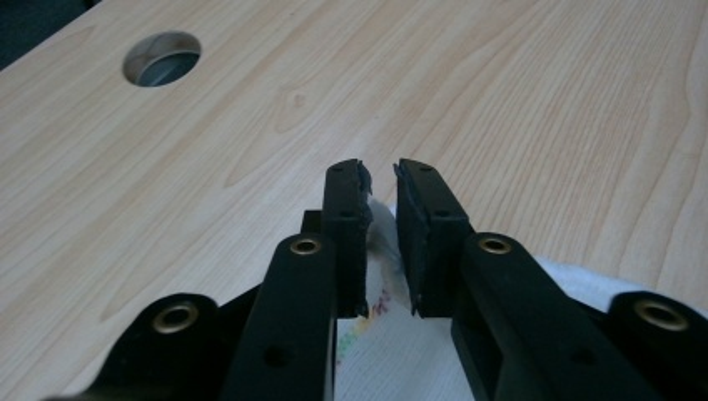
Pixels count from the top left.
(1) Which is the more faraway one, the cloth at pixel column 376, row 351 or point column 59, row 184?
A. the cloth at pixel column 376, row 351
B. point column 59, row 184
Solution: B
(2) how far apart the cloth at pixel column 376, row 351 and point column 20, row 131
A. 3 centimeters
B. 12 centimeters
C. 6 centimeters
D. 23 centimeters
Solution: D
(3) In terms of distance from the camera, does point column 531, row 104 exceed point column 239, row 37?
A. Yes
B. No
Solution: B
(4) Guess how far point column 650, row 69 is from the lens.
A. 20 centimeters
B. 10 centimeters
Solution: A
